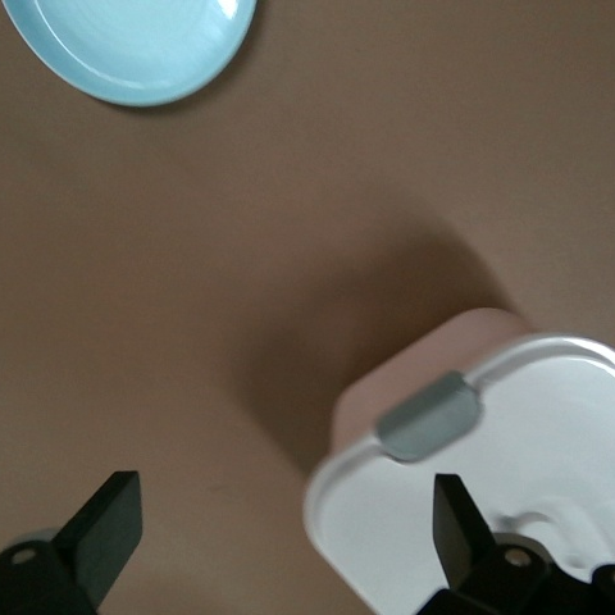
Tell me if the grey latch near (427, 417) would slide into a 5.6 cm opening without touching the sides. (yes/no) yes
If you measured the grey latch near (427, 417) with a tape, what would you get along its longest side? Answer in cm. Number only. 6.9
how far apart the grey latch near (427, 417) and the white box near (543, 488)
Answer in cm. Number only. 9.9
